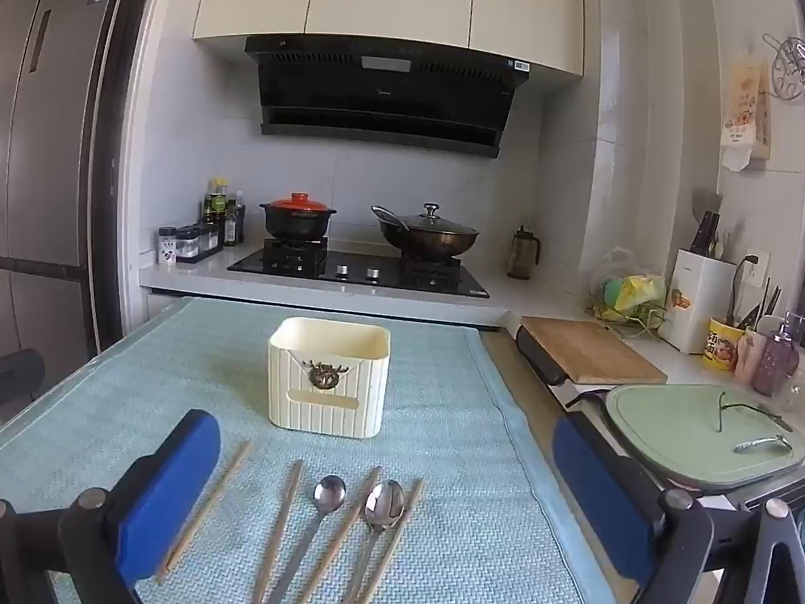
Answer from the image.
Q1. If the image were cropped to keep only x >= width / 2, would the part of the wooden cutting board @ (586, 348) be cut out?
A1. no

Q2. Pulling the wooden cutting board @ (586, 348) to centre it in the picture: is the trailing edge its right or left side?
A2. right

